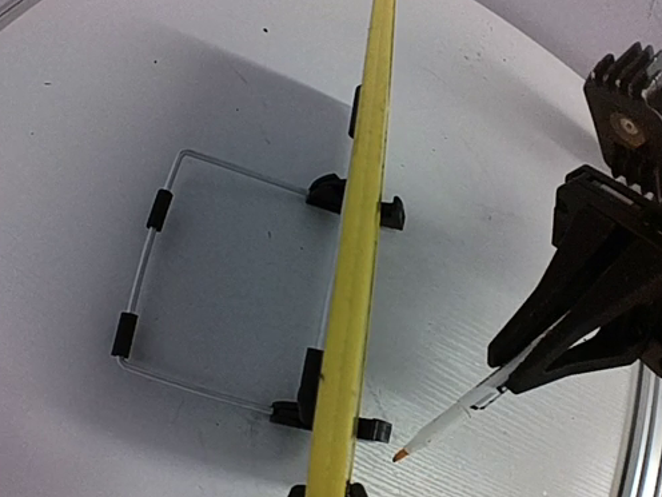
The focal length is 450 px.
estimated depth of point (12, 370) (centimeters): 22
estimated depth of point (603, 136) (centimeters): 14
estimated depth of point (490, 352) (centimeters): 17
